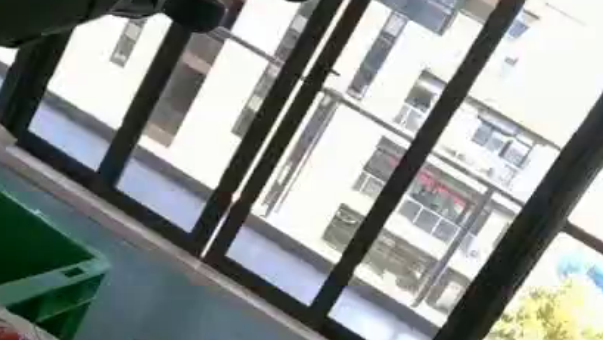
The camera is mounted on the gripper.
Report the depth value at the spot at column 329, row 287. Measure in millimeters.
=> 2956 millimeters
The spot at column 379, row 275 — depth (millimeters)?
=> 2933 millimeters
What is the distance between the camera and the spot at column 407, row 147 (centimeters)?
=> 287.7 centimeters
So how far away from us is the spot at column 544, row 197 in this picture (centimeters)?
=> 276.0 centimeters
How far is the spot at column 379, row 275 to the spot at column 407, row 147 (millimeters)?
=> 601 millimeters
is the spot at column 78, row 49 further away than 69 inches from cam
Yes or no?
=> Yes
